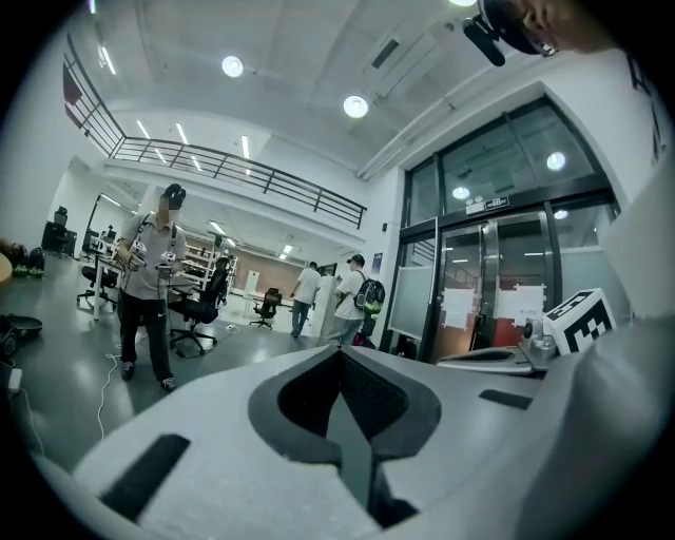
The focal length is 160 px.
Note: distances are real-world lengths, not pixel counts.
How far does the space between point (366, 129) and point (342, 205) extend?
2.157m

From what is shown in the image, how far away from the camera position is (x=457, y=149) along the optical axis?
2.381 meters

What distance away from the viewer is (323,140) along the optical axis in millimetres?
3778

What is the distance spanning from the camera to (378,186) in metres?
4.199

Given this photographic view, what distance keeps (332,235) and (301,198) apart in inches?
49.75

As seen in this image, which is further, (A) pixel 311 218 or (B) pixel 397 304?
(A) pixel 311 218

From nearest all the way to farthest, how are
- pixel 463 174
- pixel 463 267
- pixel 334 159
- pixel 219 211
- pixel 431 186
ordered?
pixel 463 267, pixel 463 174, pixel 431 186, pixel 219 211, pixel 334 159

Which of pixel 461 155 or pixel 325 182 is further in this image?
pixel 325 182

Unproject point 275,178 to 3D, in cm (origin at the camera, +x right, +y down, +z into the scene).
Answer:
(-154.8, -225.2, 350.8)

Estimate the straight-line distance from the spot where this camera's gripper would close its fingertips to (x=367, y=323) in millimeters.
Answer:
2782

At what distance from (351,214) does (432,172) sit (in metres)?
2.277

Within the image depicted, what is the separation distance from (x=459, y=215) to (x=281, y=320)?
5498mm

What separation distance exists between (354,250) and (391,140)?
117.89 inches

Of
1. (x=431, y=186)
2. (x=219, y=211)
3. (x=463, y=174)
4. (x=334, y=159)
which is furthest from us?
(x=334, y=159)

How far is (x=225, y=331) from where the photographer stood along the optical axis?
7.745 feet

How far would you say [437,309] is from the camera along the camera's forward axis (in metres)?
2.191

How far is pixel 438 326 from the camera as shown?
2092mm

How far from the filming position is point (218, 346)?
5.897 feet

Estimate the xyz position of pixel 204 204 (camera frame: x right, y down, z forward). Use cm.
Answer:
(-324.2, -157.7, 302.6)

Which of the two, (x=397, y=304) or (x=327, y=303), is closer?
(x=397, y=304)

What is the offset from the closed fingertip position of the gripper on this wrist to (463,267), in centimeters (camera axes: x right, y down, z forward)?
(182.4, -7.8, 186.6)

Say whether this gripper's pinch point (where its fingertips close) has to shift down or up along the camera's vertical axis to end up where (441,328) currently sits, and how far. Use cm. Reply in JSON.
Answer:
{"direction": "down", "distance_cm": 83.0}

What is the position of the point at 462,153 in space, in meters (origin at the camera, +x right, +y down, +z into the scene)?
(2.479, -2.309, 2.264)

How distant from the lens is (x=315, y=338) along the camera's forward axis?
11.811 ft

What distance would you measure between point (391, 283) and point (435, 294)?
3.276 ft

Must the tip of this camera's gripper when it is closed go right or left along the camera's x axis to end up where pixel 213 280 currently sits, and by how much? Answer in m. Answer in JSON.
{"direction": "left", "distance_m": 1.486}

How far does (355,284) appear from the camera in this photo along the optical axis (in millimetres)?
2005
